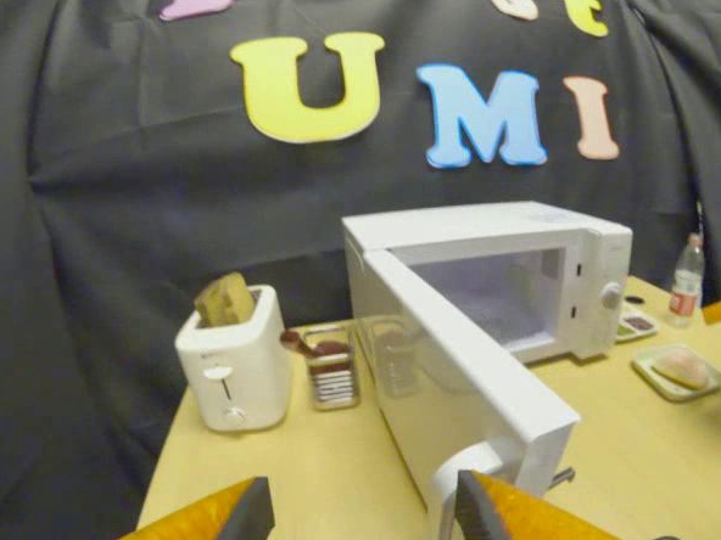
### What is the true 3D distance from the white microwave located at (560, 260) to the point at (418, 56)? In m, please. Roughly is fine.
0.66 meters

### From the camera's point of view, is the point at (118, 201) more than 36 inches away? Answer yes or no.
no

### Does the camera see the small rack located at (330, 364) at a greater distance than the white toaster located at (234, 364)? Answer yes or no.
yes

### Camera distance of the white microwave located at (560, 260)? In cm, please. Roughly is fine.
58 centimeters

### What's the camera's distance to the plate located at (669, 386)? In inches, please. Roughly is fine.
19 inches

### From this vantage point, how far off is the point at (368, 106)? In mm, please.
816 millimeters

